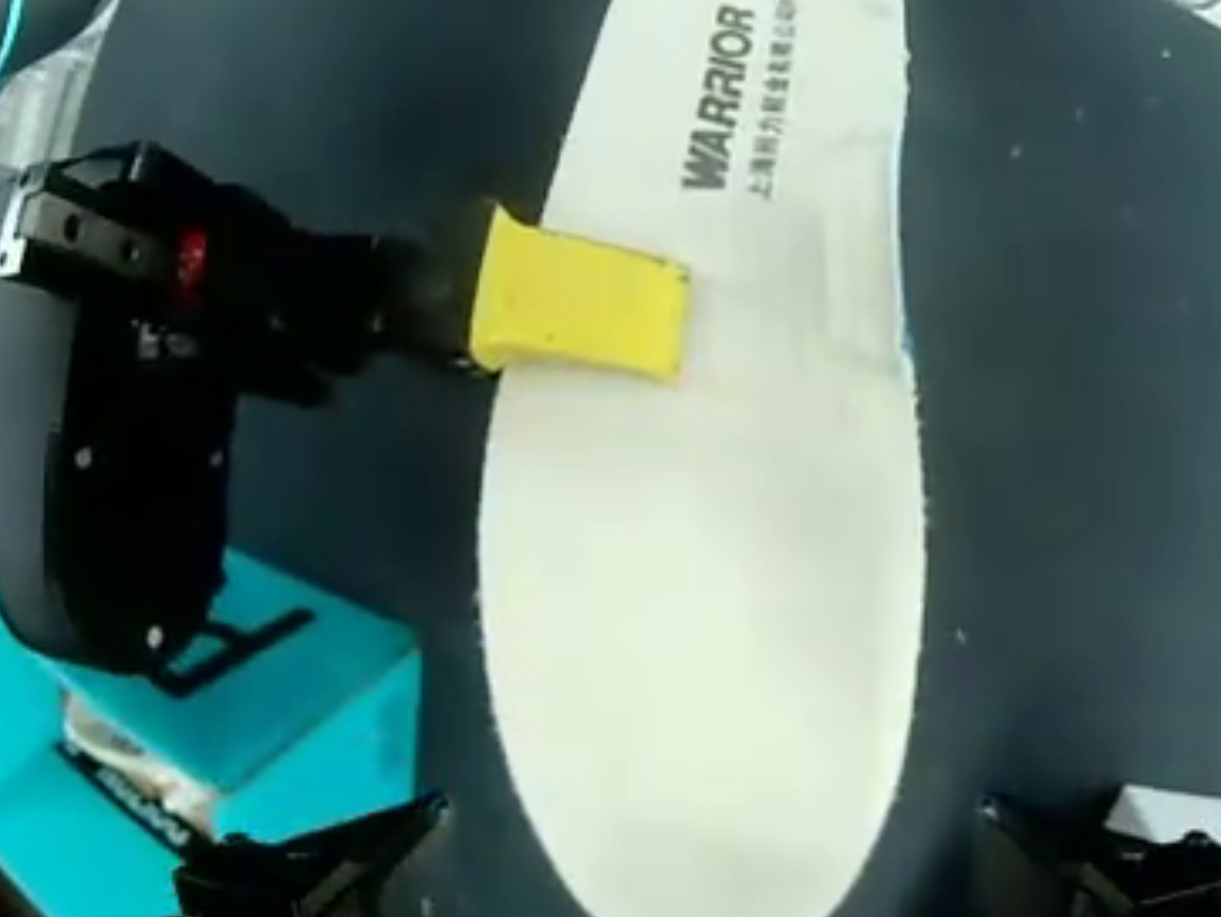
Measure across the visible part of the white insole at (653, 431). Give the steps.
True size: about 7.8 cm
Endpoints: (490, 431), (915, 431)
Size in the image = 915 - 490 = 425 px
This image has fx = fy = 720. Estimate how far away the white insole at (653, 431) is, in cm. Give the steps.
Depth = focal length * true size / size in the image = 720 * 7.8 / 425 = 13.2 cm
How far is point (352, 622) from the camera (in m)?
0.33
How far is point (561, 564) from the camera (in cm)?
12.8
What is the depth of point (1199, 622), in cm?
28.0
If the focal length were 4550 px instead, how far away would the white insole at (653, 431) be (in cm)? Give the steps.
Depth = focal length * true size / size in the image = 4550 * 7.8 / 425 = 83.5 cm
